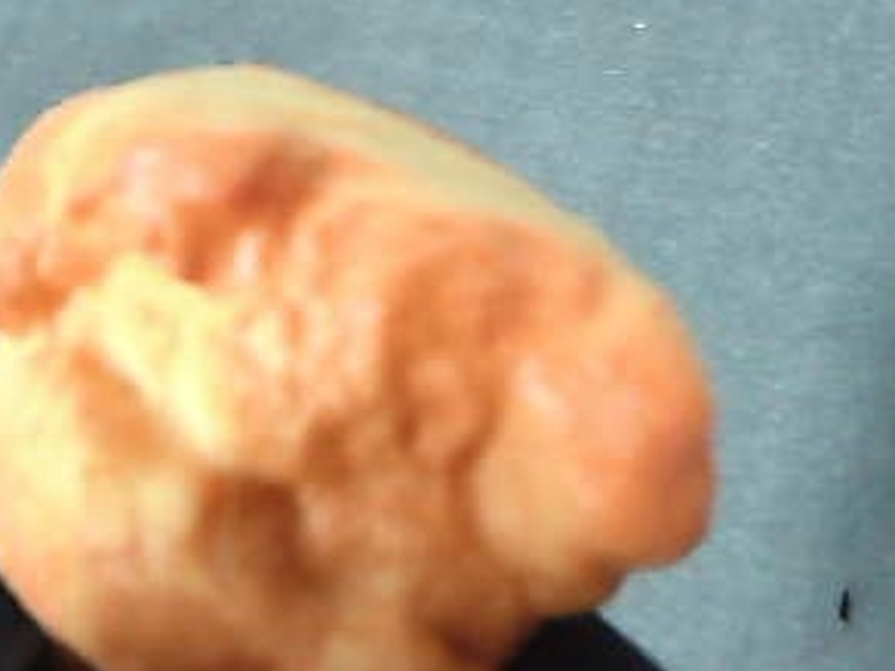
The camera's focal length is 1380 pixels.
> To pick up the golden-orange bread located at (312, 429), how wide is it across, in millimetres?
Probably around 45 mm.
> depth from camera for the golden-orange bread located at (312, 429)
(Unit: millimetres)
80 mm.
